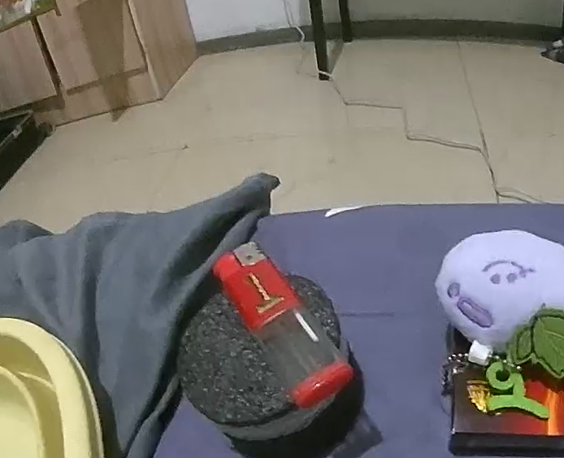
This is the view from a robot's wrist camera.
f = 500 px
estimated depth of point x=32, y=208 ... 1.45 metres
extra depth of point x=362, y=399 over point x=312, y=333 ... 0.03 metres
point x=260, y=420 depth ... 0.17 metres
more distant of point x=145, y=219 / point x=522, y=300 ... point x=145, y=219
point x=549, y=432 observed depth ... 0.16 metres
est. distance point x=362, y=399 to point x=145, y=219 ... 0.19 metres
